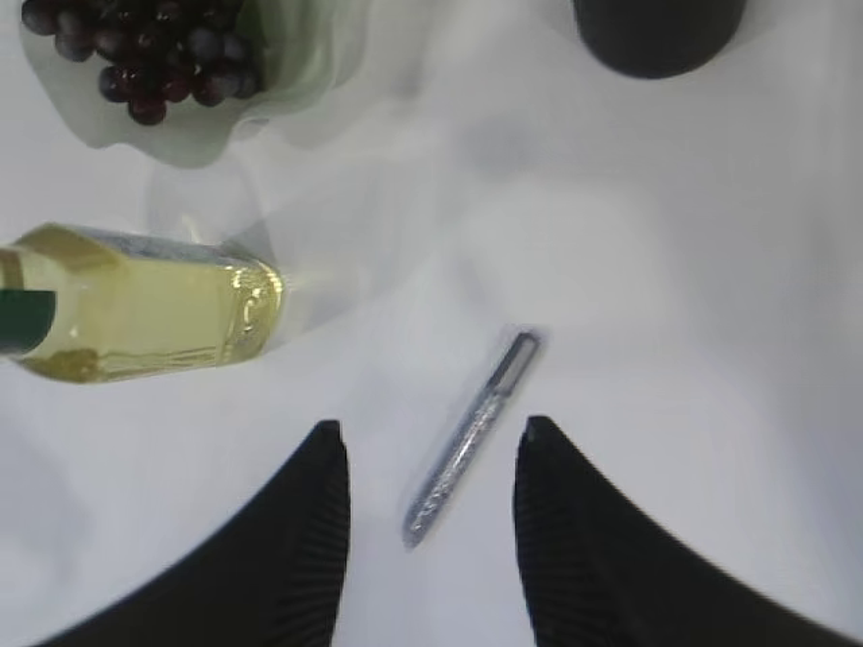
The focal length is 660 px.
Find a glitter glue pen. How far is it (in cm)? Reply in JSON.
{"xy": [472, 437], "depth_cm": 33.9}
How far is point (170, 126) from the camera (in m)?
0.354
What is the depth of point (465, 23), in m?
0.354
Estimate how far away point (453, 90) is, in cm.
35.5
